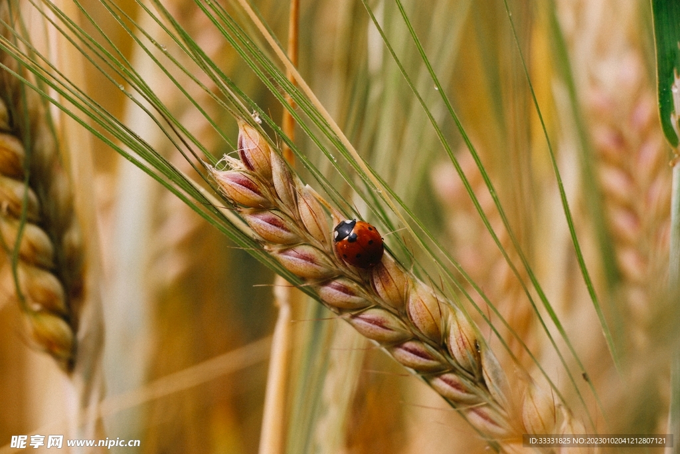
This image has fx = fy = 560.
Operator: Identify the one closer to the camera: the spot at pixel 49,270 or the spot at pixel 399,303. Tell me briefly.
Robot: The spot at pixel 399,303, it seems.
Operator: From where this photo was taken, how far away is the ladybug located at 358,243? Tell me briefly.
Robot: Roughly 69 mm.
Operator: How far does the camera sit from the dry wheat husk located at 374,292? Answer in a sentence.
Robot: I'd say 73 mm.
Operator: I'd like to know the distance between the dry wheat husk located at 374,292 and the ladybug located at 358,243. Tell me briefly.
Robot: About 8 mm apart.
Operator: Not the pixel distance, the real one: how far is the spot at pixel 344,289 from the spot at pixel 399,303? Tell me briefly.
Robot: Straight line: 7 mm.
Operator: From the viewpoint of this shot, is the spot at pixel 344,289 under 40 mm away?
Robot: No.
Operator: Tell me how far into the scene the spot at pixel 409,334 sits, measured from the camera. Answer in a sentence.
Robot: It's 73 mm away.
